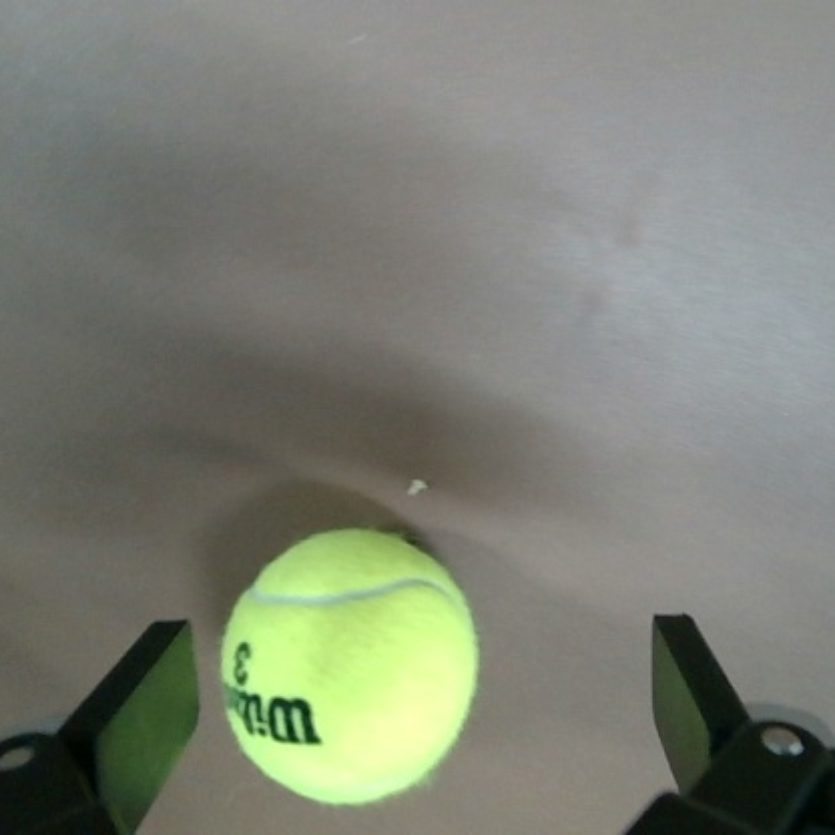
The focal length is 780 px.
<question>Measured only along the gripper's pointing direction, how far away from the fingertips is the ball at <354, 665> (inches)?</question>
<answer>Looks like 0.6 inches.</answer>
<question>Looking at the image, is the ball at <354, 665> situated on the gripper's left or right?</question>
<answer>I'd say left.</answer>
